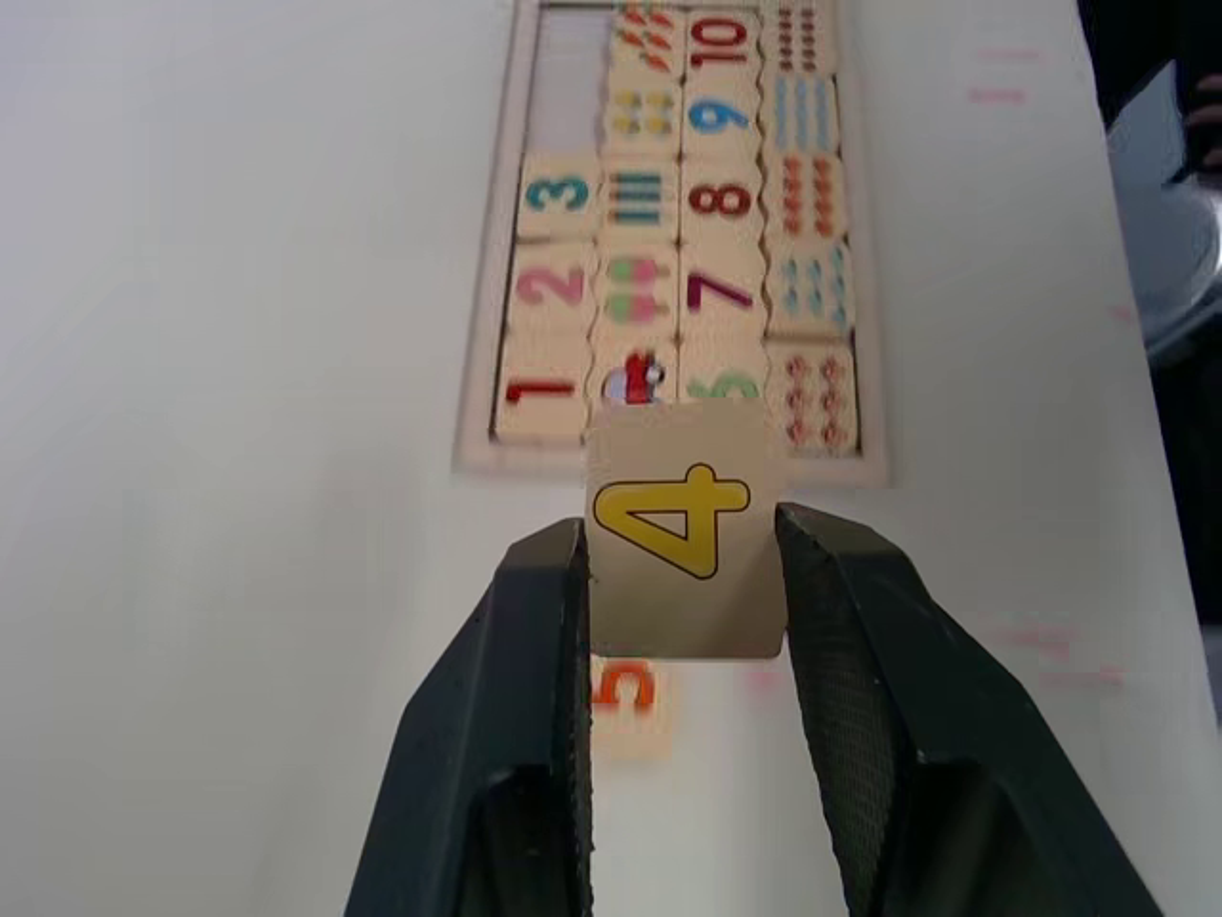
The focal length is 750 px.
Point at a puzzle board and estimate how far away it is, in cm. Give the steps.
Pixel: (676, 230)
Edges: (484, 242), (869, 242)
Size in pixels = 869 − 484 = 385 px
Physical size ≈ 13.0 cm
Depth = focal length × physical size ÷ size in pixels = 750 × 13.0 ÷ 385 = 25.3 cm
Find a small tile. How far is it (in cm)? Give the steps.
Pixel: (554, 276)
Edges: (510, 287), (592, 289)
Size in pixels = √((592 − 510)² + (289 − 287)²) = 82 px
Physical size ≈ 2.7 cm
Depth = focal length × physical size ÷ size in pixels = 750 × 2.7 ÷ 82 = 24.7 cm
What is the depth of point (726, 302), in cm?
24.0
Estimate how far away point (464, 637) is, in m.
0.07
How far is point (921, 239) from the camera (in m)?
0.25
